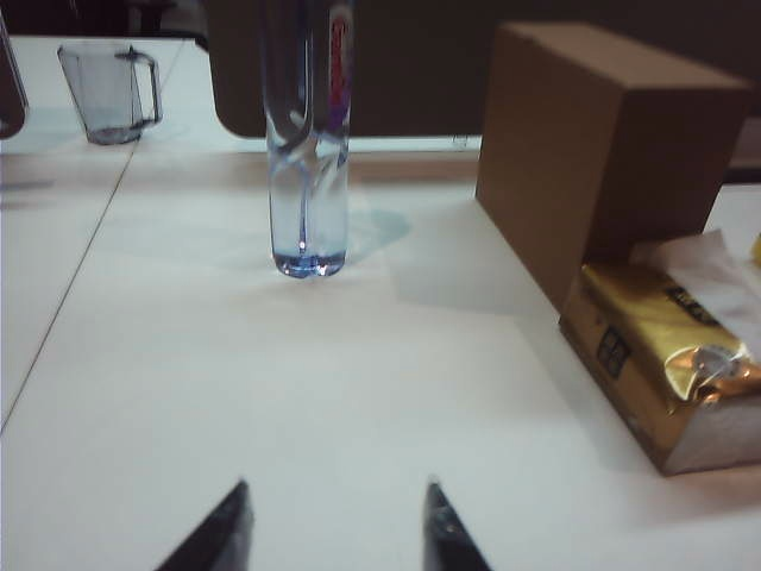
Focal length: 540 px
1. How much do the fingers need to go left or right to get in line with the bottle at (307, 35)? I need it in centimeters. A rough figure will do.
left 5
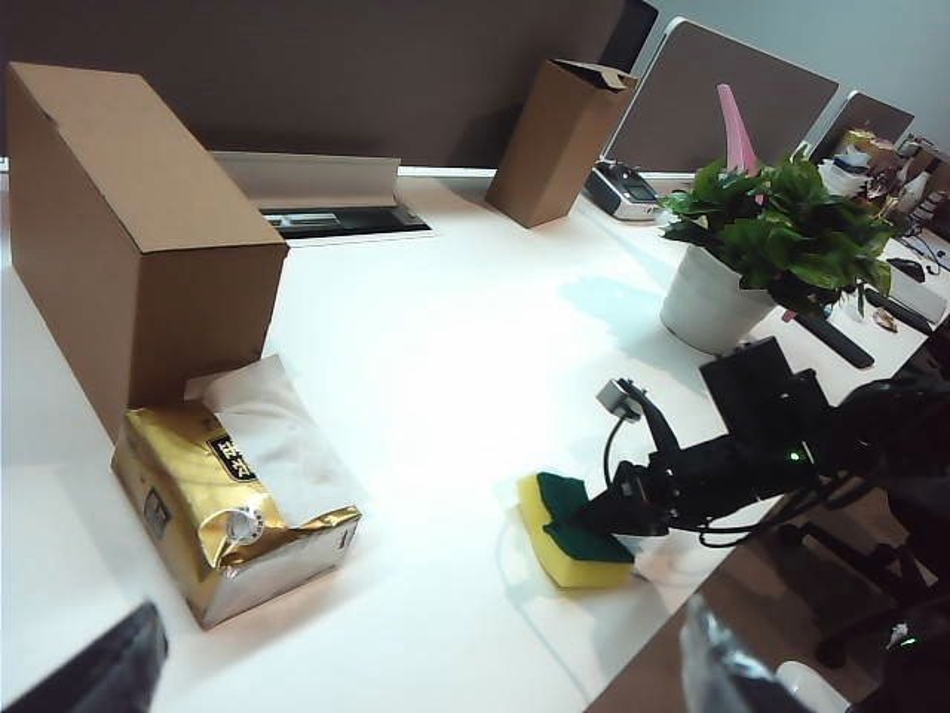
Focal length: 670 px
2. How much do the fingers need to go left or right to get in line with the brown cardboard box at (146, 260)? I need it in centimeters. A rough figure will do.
left 18
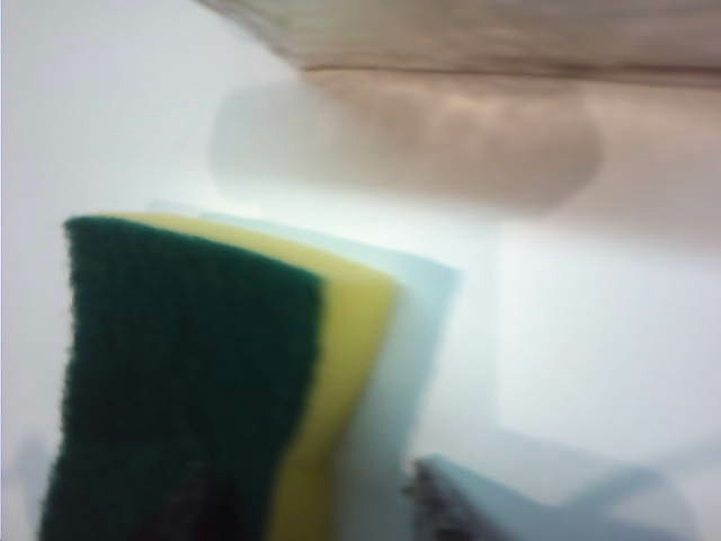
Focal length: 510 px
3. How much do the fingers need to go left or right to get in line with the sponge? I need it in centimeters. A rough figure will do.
left 2
